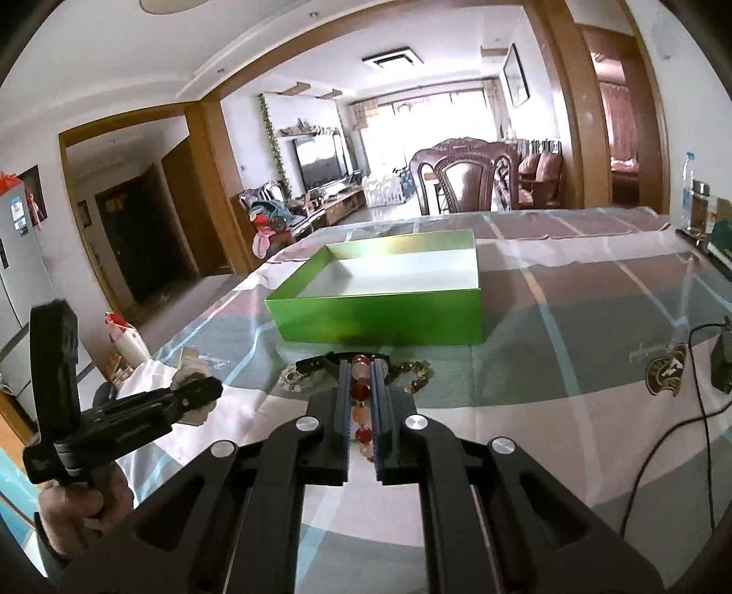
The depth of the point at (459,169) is 3.2 feet.
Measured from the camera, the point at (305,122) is 13.6 feet away.
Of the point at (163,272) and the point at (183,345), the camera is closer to the point at (183,345).
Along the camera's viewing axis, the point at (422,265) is 1.6 feet out.
